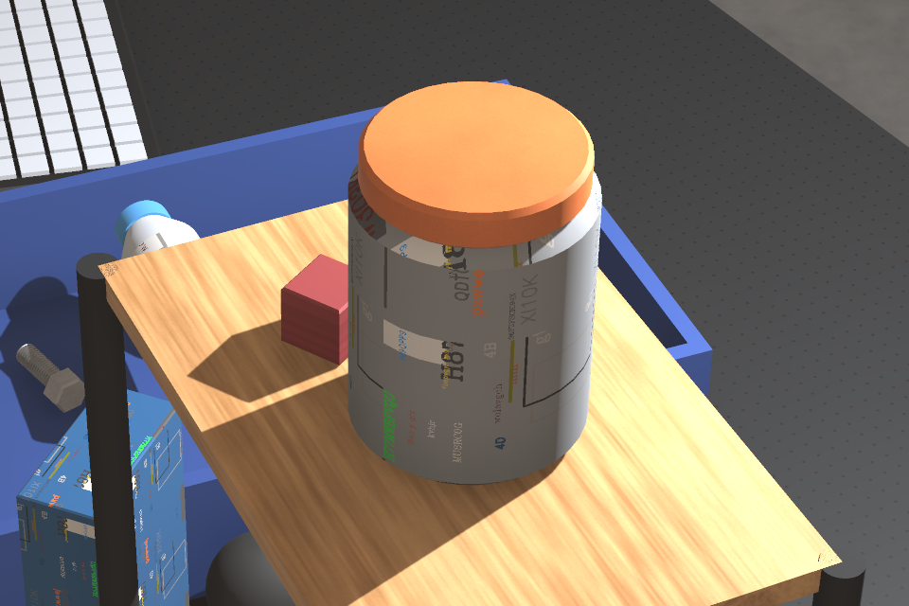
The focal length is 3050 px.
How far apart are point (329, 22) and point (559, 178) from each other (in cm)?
90.3

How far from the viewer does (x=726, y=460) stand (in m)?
1.10

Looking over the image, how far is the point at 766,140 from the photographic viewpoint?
1822mm

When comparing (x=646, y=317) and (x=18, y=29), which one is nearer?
(x=646, y=317)

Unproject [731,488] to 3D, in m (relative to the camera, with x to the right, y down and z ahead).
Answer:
(0.099, 0.066, 1.088)

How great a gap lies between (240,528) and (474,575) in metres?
0.45

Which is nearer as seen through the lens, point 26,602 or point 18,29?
point 26,602

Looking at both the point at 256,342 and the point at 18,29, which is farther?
the point at 18,29

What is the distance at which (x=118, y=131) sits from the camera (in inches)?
70.29

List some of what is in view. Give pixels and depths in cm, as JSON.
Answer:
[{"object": "bolt", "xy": [53, 378], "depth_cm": 160.2}]

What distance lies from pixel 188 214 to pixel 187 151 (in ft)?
0.12

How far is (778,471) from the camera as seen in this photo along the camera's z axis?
62.59 inches

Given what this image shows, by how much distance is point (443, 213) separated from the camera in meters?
1.01

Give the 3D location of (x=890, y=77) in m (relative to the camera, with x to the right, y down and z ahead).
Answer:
(0.472, -0.244, 3.300)

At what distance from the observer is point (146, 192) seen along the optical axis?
1.67 meters

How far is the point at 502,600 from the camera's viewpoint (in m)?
1.04

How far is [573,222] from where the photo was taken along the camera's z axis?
1033 millimetres

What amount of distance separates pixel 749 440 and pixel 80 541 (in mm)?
431
